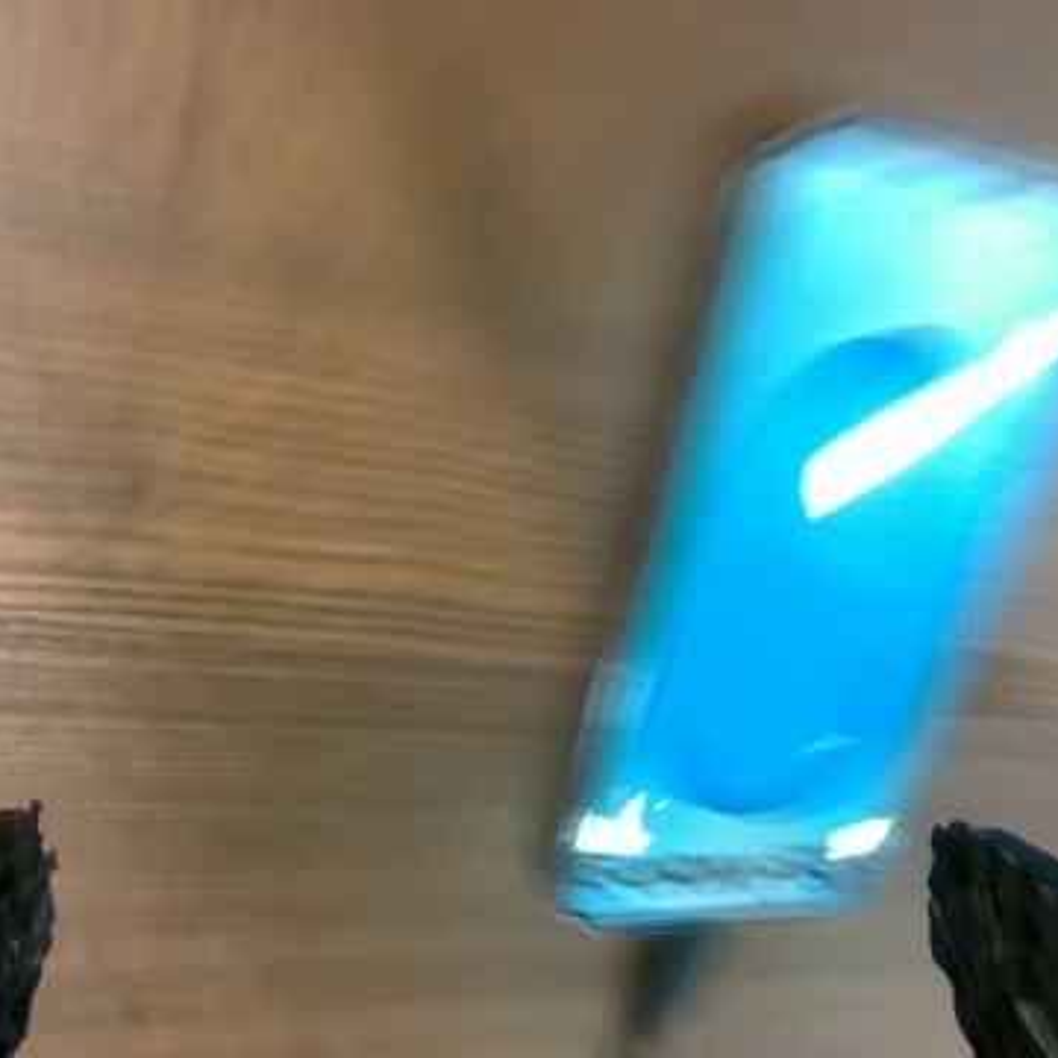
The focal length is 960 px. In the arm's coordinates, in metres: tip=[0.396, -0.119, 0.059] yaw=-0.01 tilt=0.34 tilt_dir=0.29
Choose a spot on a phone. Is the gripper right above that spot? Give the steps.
Phone: at (936, 265)
Where the gripper would land: (374, 601)
Offset right in the image ≈ 0.091 m
Offset up in the image ≈ 0.052 m
Image right, in the arm's axes = (cos(yaw), sin(yaw)) = (cos(-0.01), sin(-0.01)) = (1.000, -0.010)
Image up, in the arm's axes = (-sin(yaw), cos(yaw)) = (0.010, 1.000)
Move = offset right × image right + offset up × image up = 0.091 × (1.000, -0.010) + 0.052 × (0.010, 1.000) = (0.092, 0.051) m
New position = tip + move = (0.396, -0.119) + (0.092, 0.051) = (0.488, -0.068) m
Distance to move = √(0.092² + 0.051²) = 0.105 m
Lined up (within 0.02 m)? 0.105 ≥ 0.02, so no
